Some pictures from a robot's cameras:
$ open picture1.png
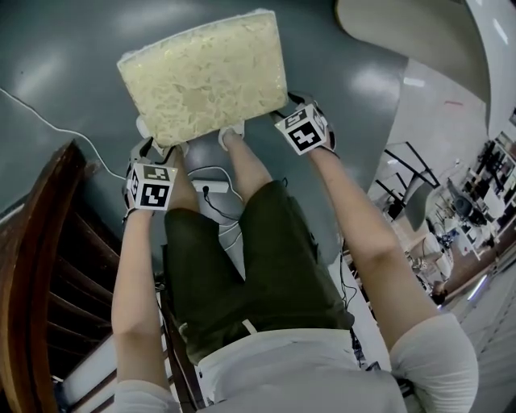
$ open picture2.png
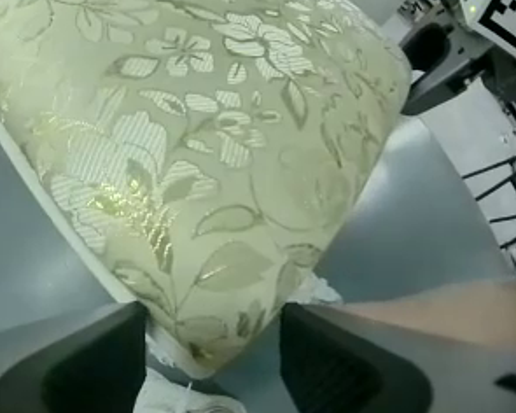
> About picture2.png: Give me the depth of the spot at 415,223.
0.818 m
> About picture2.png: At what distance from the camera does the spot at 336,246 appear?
0.659 m
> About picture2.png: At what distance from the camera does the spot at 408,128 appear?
1.012 m
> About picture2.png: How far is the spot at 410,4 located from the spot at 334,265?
4.733 m
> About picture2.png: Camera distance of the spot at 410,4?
3.250 m
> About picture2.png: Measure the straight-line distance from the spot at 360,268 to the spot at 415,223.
0.301 m
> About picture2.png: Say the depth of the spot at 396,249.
0.744 m
